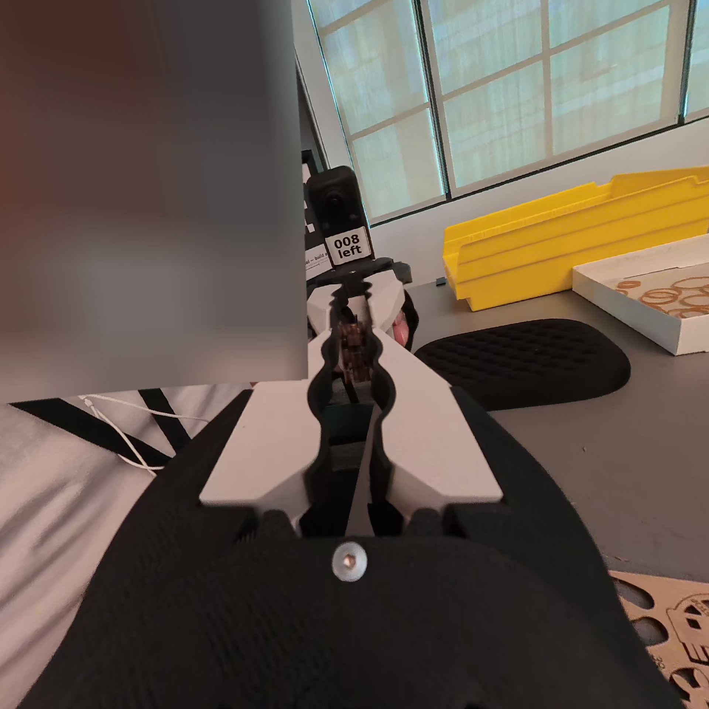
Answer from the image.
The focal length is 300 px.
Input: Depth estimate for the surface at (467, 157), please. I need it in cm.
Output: 240.7 cm
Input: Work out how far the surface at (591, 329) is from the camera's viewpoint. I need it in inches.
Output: 11.2 in
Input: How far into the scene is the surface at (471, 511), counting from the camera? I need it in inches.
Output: 2.4 in
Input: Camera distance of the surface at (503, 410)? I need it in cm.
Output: 25.1 cm
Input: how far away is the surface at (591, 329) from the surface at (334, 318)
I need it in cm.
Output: 26.1 cm
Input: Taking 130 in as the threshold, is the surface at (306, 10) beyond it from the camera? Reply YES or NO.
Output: NO
